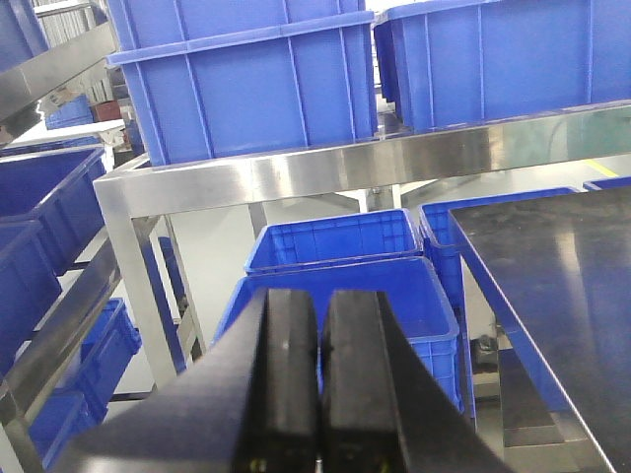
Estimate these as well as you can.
From the camera's viewpoint, the closer of the spot at <319, 351> and the spot at <515, 58> is the spot at <319, 351>.
The distance between the camera and the spot at <24, 318> comes out to 0.920 m.
In this image, the depth of the spot at <569, 283> is roughly 0.421 m.
Of the spot at <104, 295> and the spot at <212, 122>, the one farther from the camera is the spot at <104, 295>.
